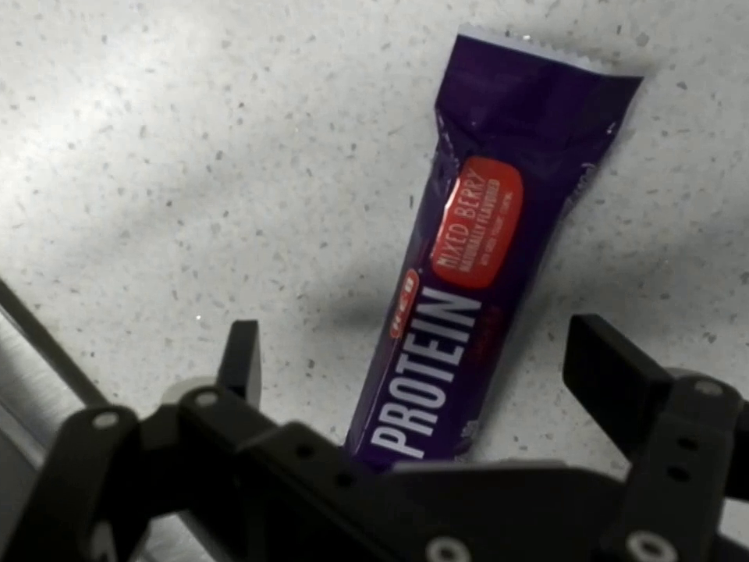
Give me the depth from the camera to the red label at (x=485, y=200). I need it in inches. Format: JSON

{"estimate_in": 6.0}

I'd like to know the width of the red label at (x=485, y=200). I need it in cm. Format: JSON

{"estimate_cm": 1.9}

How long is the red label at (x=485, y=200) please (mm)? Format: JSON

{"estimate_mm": 35}

